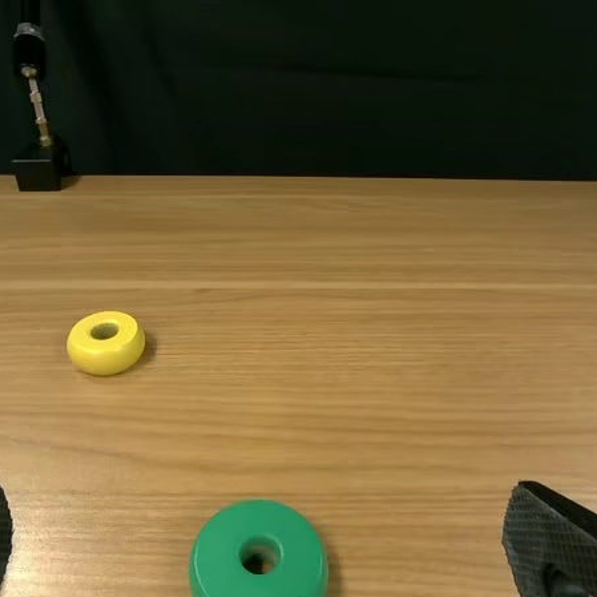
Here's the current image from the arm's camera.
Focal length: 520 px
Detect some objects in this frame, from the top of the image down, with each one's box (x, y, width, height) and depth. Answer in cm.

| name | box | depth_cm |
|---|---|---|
| black metal stand | [12, 138, 60, 53] | 55.0 |
| yellow ring | [66, 311, 79, 65] | 32.3 |

